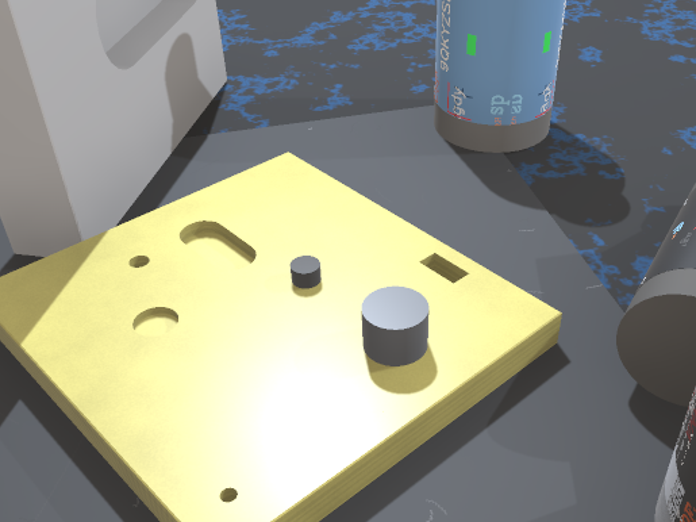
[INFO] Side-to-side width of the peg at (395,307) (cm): 2.2 cm
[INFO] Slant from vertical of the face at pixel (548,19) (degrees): 0°
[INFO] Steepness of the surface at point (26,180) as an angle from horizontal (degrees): 90°
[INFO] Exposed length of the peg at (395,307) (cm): 1.6 cm
